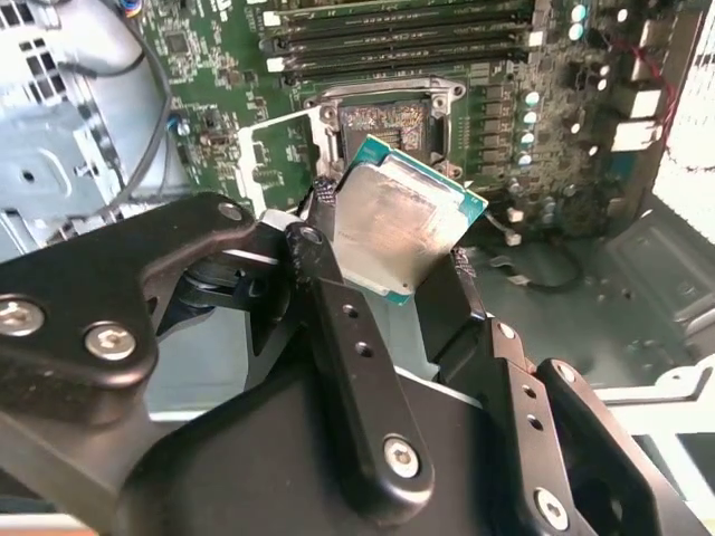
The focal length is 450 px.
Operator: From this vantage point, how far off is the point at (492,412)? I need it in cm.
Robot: 8.9 cm from the camera.
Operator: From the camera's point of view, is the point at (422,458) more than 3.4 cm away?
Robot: yes
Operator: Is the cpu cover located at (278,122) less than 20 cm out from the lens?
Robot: no
